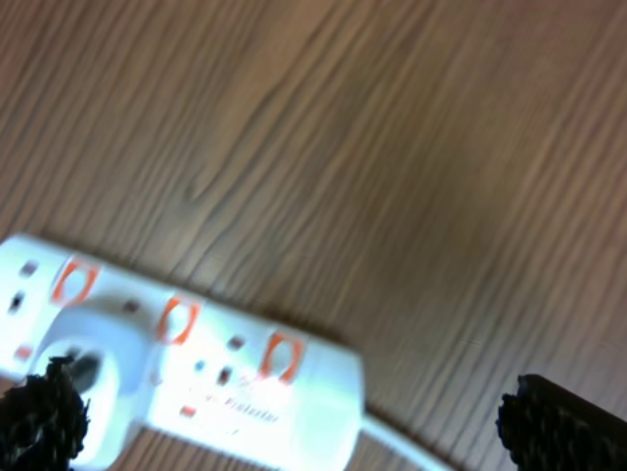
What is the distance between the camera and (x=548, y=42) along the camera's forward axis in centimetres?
24.0

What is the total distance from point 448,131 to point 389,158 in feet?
0.12

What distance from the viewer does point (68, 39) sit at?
0.23 m

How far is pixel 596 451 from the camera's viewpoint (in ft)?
0.23

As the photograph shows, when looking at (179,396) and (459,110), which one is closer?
(179,396)

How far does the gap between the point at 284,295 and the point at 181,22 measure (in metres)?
0.16

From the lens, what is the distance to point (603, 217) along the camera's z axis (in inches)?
9.41

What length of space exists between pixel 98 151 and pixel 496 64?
0.732 ft

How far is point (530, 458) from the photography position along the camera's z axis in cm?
9.0

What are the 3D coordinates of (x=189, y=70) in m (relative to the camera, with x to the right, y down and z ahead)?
(-0.068, -0.090, 0.235)

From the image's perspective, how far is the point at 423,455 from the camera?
0.23 m

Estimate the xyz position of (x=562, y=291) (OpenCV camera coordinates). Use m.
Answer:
(0.136, 0.030, 0.238)

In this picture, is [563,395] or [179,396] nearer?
[563,395]

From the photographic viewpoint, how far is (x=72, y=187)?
9.16 inches

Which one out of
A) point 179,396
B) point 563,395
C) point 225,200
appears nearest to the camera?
point 563,395

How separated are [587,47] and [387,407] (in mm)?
226

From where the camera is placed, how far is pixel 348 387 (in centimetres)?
20.9

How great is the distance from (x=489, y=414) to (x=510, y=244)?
3.67 inches

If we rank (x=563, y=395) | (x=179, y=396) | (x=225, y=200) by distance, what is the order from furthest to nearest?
(x=225, y=200) > (x=179, y=396) > (x=563, y=395)

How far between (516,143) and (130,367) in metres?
0.22

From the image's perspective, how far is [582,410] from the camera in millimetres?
76

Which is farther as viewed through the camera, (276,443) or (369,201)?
(369,201)

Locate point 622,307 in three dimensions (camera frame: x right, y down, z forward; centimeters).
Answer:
(16.9, 3.9, 23.9)
